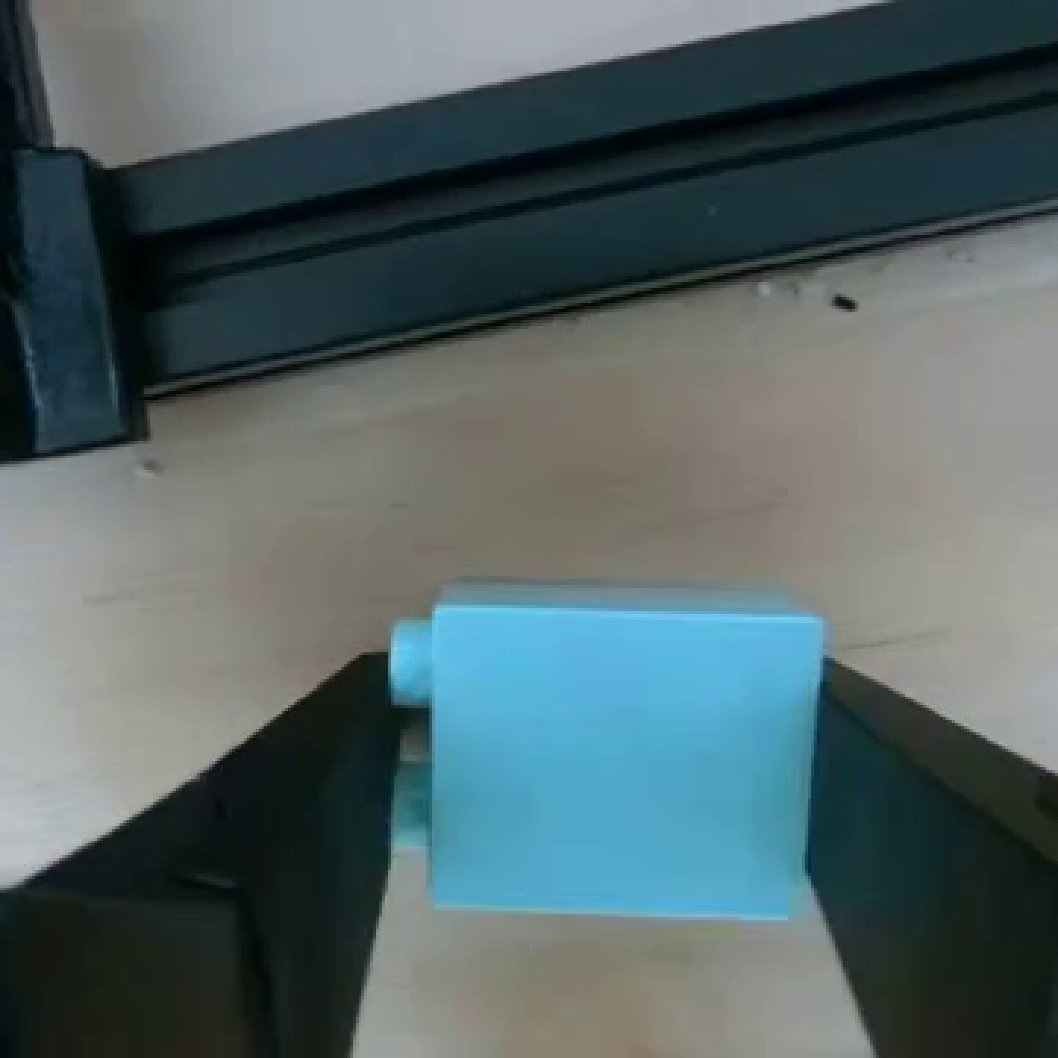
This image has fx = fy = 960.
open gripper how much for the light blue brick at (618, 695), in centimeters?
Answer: 3.7 cm
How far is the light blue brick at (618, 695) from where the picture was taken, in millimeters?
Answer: 94 mm
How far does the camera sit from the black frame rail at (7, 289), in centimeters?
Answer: 7.4 cm
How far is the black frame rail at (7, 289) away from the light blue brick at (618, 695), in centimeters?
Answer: 6.4 cm
